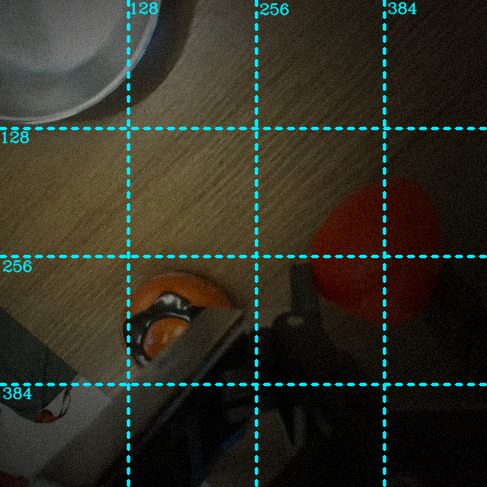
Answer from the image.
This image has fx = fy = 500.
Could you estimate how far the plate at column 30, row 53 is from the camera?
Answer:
0.235 metres
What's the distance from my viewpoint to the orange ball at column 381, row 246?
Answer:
0.152 metres
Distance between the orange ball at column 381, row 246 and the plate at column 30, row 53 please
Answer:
0.194 metres
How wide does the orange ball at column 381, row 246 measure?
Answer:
0.042 metres
